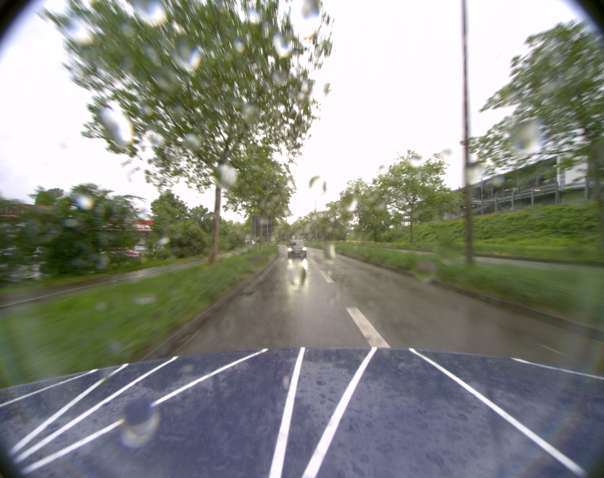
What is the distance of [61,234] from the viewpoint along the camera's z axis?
10545 mm

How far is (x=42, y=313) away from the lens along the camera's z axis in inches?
182

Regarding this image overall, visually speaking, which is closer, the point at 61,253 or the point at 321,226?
the point at 61,253

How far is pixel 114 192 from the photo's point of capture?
12.9 m

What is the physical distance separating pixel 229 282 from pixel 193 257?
17312mm

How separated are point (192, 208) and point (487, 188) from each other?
96.4 metres

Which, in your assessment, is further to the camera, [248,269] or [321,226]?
[321,226]

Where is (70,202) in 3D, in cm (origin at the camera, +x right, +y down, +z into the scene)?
(-1125, -189, 1024)

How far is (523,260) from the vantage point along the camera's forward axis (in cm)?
1139

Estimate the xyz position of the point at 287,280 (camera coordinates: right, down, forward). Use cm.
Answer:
(-65, 163, 878)

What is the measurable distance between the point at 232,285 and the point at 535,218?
4115 cm

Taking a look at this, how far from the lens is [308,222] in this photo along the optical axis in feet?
235

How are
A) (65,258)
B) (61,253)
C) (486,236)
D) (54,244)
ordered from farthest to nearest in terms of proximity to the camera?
(486,236)
(61,253)
(65,258)
(54,244)

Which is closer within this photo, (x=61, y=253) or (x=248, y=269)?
(x=248, y=269)

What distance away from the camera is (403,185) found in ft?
93.8

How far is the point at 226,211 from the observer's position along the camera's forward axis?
79.6ft

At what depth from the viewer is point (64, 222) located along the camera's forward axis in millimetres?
10800

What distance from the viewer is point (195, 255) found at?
22473 mm

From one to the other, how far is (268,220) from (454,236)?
3462 cm

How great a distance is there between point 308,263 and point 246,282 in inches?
277

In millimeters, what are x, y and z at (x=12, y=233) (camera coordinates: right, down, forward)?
(-12012, -339, 8746)

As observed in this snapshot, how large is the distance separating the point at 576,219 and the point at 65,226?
44.0m

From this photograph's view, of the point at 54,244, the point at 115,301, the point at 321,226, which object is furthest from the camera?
the point at 321,226
